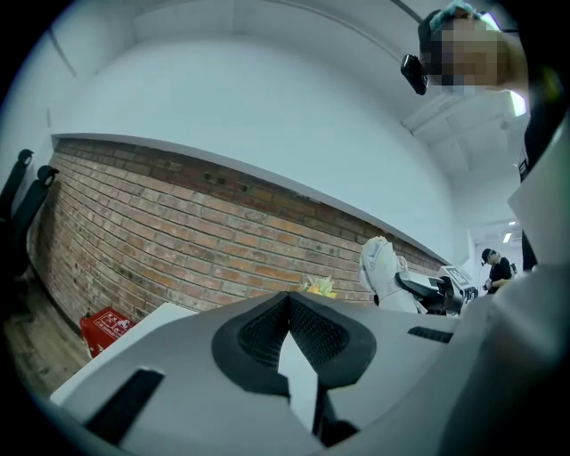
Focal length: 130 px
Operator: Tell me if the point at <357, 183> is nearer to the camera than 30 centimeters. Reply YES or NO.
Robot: NO
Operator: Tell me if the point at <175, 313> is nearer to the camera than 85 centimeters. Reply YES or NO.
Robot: YES
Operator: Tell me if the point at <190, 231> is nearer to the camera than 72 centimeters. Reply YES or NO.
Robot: YES
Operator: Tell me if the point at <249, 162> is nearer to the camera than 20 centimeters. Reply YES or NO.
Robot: NO
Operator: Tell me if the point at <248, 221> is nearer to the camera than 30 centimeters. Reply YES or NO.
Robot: NO
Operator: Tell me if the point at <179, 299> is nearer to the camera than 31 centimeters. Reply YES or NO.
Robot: NO
